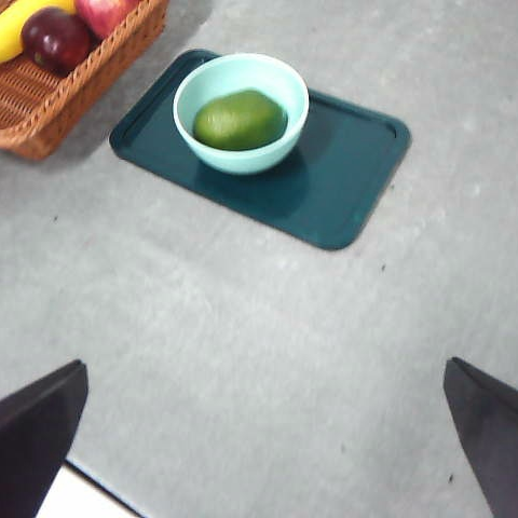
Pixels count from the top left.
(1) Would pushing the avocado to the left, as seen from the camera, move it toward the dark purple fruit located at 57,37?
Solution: yes
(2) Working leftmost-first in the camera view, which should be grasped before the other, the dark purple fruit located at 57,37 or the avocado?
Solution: the dark purple fruit
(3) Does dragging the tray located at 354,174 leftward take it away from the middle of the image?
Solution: no
